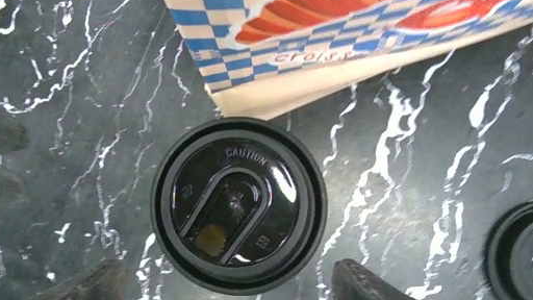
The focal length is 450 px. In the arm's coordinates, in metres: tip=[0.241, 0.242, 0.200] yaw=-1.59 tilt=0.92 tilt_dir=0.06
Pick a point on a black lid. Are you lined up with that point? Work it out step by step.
Black lid: at (237, 204)
Going straight down, the gripper lands at: (245, 256)
Error right in the picture ≈ -0.003 m
Error up in the picture ≈ 0.024 m
Picture right, in the arm's axes = (cos(yaw), sin(yaw)) = (cos(-1.59), sin(-1.59)) = (-0.019, -1.000)
Picture up, in the arm's axes = (-sin(yaw), cos(yaw)) = (1.000, -0.019)
Move = error right * picture right + error up * picture up = -0.003 * (-0.019, -1.000) + 0.024 * (1.000, -0.019) = (0.024, 0.003) m
Target = tip + move = (0.241, 0.242) + (0.024, 0.003) = (0.265, 0.245) m
Length of the move = sqrt(0.024^2 + 0.003^2) = 0.024 m
Lined up (within 0.02 m)? 0.024 >= 0.02, so no
